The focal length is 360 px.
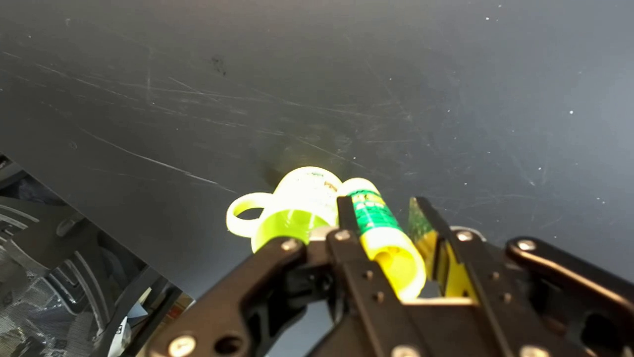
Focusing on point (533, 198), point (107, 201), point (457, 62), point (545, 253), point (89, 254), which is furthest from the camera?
point (89, 254)

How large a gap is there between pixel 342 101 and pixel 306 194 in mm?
103

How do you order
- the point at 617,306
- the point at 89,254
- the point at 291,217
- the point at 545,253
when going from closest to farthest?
the point at 617,306, the point at 545,253, the point at 291,217, the point at 89,254

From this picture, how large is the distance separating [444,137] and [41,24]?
1.392ft

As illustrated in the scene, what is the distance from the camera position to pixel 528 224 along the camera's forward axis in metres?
0.394

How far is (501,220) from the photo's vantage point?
0.396m

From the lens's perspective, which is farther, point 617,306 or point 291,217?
point 291,217

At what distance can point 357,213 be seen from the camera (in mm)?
165

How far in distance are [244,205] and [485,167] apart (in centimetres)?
25.3

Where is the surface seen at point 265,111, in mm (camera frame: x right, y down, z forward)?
(-55, -72, 379)

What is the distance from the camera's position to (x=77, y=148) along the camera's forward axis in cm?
42.6

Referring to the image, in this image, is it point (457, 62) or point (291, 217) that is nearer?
point (291, 217)

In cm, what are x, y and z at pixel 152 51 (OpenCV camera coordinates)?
(-16.8, -13.0, 36.8)

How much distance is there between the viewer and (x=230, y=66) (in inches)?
14.34

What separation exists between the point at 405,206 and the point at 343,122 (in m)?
0.118

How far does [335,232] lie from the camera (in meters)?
0.129

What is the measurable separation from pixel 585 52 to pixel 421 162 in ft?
0.554

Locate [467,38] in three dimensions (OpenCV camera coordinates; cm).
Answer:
(13.4, -12.7, 32.7)

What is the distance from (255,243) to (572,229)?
0.334m

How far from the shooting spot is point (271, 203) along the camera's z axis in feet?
1.118

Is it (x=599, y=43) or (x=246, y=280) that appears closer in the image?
(x=246, y=280)

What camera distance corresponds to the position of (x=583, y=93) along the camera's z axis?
33.4 centimetres

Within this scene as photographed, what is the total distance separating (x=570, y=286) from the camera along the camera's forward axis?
10.3cm
